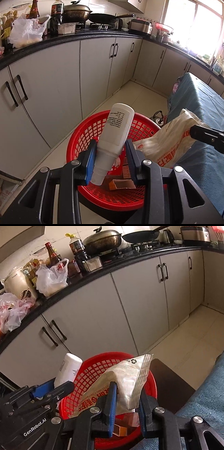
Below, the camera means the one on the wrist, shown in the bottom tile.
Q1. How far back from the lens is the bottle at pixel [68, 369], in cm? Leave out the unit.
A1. 18.3

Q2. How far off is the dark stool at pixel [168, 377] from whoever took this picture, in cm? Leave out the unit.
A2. 37.0

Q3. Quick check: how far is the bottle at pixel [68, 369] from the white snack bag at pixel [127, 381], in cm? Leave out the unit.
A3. 10.8

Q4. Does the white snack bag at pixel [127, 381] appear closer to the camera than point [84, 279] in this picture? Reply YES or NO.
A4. YES

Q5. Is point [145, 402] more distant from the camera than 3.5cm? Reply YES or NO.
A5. YES

